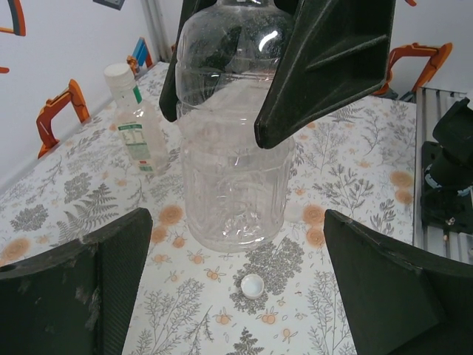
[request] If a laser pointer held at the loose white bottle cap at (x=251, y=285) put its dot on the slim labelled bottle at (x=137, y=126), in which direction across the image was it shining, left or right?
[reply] left
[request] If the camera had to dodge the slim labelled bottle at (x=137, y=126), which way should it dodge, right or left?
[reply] right
